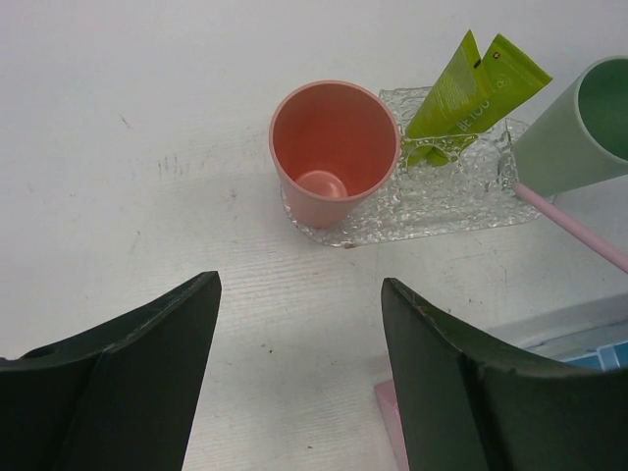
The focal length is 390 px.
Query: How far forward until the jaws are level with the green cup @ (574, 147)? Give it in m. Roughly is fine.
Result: 0.16 m
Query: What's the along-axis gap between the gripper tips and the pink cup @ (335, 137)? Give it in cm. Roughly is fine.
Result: 19 cm
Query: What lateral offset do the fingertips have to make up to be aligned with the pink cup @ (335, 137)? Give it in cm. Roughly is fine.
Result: Right: 2 cm
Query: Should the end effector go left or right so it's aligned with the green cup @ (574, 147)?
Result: Right
